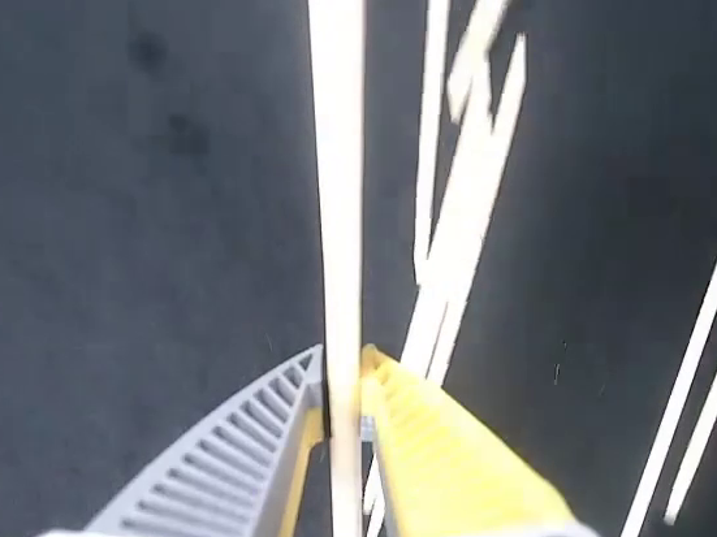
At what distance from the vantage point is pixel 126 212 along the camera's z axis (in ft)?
0.924

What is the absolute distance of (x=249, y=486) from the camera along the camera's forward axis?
8.9 cm

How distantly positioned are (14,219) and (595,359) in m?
0.279

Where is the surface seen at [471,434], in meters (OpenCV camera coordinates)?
(0.020, 0.029, 0.103)

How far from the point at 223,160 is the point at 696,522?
269 mm

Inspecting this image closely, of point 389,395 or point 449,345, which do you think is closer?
point 389,395

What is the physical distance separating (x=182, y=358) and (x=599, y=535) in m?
0.208

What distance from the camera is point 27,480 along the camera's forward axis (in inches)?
11.54

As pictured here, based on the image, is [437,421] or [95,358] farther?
[95,358]

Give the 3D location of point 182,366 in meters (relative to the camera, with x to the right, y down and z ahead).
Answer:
(-0.084, 0.047, 0.283)

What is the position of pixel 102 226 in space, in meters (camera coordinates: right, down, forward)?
(-0.122, -0.020, 0.283)

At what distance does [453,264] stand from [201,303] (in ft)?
0.393

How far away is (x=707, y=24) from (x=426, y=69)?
4.66 inches

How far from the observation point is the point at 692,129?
25.3cm

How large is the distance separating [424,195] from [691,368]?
13.9 centimetres

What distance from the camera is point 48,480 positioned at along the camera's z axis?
0.292m

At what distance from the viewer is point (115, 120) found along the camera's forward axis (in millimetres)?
279

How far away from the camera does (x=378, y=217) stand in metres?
0.269

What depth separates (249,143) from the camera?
273mm

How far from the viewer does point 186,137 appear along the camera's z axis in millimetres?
276

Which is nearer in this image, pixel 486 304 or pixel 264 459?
pixel 264 459
